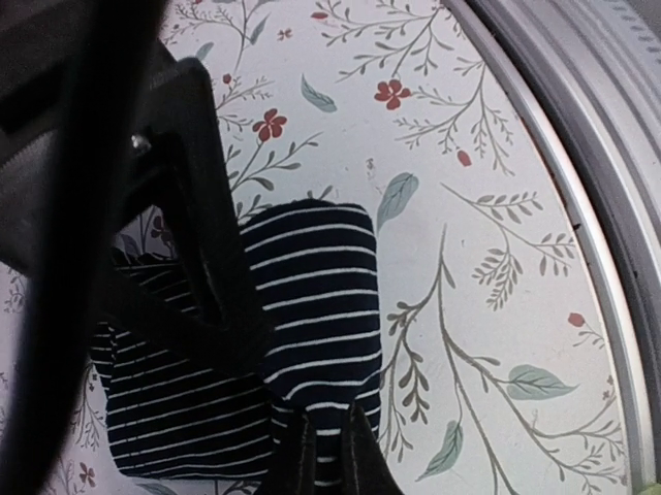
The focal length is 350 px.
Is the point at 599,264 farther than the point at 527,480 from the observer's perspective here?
Yes

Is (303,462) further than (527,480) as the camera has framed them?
No

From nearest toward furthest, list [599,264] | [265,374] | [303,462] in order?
[303,462]
[265,374]
[599,264]

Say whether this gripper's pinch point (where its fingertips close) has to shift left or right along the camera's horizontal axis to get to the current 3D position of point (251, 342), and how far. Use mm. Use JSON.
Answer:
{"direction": "left", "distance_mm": 21}

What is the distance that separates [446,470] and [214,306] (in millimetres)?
110

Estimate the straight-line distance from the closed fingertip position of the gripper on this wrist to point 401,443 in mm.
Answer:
47

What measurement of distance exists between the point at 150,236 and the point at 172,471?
0.366 feet

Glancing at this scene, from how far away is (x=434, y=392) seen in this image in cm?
12.4

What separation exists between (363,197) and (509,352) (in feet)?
0.294

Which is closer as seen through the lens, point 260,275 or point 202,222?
point 202,222

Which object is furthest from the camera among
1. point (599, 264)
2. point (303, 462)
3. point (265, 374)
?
point (599, 264)

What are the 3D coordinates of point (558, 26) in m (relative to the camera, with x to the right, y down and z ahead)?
(0.148, -0.139, 0.163)

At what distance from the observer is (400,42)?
0.172 meters

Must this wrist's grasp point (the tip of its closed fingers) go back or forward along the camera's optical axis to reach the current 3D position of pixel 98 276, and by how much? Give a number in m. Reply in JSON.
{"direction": "back", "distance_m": 0.030}

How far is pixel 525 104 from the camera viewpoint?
0.511 feet

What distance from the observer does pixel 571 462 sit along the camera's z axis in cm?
10.4

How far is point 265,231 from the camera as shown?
0.113 metres

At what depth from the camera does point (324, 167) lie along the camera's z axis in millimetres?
157

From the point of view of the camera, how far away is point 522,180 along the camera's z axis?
141 millimetres

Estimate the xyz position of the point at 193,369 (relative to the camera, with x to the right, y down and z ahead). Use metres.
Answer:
(-0.051, 0.049, 0.122)

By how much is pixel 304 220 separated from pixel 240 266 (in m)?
0.032

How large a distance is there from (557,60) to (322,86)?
139 mm

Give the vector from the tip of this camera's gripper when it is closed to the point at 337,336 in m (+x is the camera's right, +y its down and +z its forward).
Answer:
(0.002, -0.024, 0.006)

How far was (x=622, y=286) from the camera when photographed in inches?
5.41

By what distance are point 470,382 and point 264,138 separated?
0.143m

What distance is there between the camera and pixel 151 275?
5.83 inches

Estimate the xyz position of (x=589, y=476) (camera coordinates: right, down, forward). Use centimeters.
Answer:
(11.4, 10.3, 10.0)
